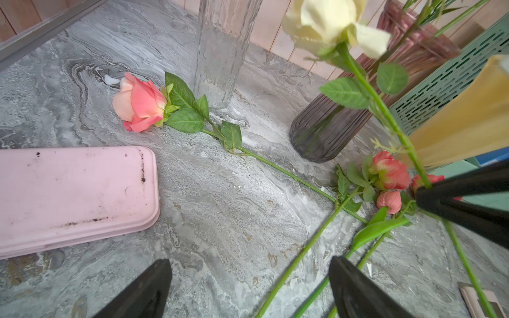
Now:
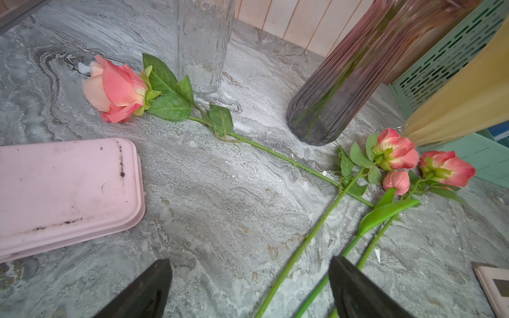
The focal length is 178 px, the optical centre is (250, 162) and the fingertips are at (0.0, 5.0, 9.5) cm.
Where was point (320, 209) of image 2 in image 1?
[317, 222]
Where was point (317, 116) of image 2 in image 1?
[318, 136]
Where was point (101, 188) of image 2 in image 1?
[125, 190]
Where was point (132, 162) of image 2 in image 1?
[152, 169]
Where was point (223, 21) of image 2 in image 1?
[239, 49]
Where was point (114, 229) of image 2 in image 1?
[134, 229]
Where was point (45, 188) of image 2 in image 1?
[77, 188]
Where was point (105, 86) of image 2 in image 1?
[132, 100]
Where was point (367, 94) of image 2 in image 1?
[365, 118]
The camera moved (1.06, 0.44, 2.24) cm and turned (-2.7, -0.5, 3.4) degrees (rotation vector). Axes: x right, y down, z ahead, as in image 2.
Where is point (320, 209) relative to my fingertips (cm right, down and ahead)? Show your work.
Same point in image 1: (317, 222)
Lens distortion: small
Corrected for the turn = (317, 222) rotated by (2.7, 0.5, -3.4) degrees = (321, 209)
Disparity in x = 321 - 320 = 1 px, too small to triangulate
Depth ≈ 26.2 cm
Right of the camera ≈ 10.3 cm
Down from the camera ≈ 6.4 cm
Offset = (right, down, depth) - fingertips = (10.3, 6.4, 26.2) - (0.0, 5.0, 9.5) = (10.3, 1.4, 16.7) cm
If I closed now, would that point be between the fingertips? no
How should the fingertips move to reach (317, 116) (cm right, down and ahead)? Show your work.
Same point in image 1: (318, 136)
Lens distortion: small
Corrected for the turn = (318, 136) rotated by (2.7, 0.5, -3.4) degrees = (318, 123)
Disparity in y = 123 - 116 = 7 px, too small to triangulate
Depth ≈ 27.4 cm
Right of the camera ≈ 10.4 cm
Down from the camera ≈ -6.6 cm
Offset = (right, down, depth) - fingertips = (10.4, -6.6, 27.4) - (0.0, 5.0, 9.5) = (10.4, -11.6, 17.9) cm
If I closed now, would that point be between the fingertips? no
